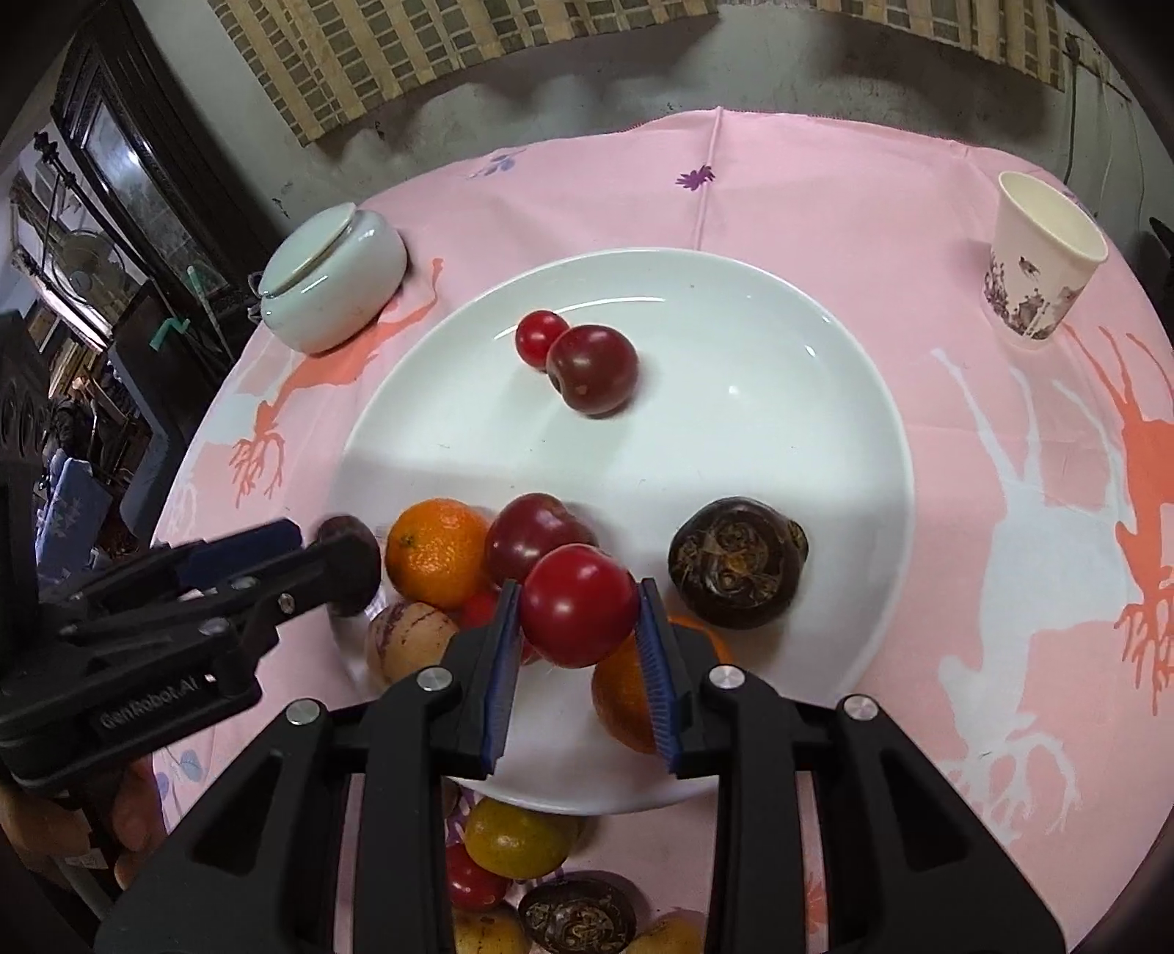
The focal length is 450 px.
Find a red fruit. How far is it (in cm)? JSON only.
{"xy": [580, 604], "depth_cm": 10.3}
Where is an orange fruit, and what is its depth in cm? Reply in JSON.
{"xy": [434, 555], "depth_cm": 15.9}
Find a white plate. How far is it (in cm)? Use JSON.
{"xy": [760, 398], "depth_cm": 18.6}
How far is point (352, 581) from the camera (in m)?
0.133
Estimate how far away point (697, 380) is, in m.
0.201
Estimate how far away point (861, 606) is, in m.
0.123
